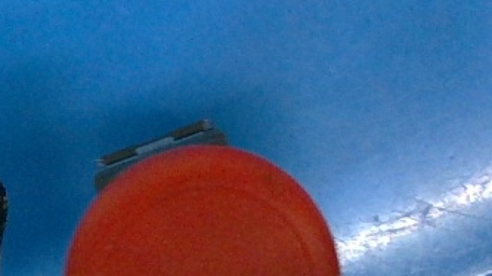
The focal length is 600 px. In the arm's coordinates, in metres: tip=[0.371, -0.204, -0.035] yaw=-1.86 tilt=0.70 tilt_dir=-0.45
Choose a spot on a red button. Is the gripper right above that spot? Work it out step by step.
Red button: at (203, 272)
Where the gripper would land: (261, 196)
Error right in the image ~ -0.012 m
Error up in the image ~ -0.008 m
Image right, in the arm's axes = (cos(yaw), sin(yaw)) = (cos(-1.86), sin(-1.86)) = (-0.285, -0.958)
Image up, in the arm's axes = (-sin(yaw), cos(yaw)) = (0.958, -0.285)
Move = error right * image right + error up * image up = -0.012 * (-0.285, -0.958) + (-0.008) * (0.958, -0.285) = (-0.004, 0.014) m
New position = tip + move = (0.371, -0.204) + (-0.004, 0.014) = (0.367, -0.190) m
Length of the move = sqrt((-0.004)**2 + 0.014**2) = 0.015 m
Lined up (within 0.02 m)? 0.015 < 0.02, so yes
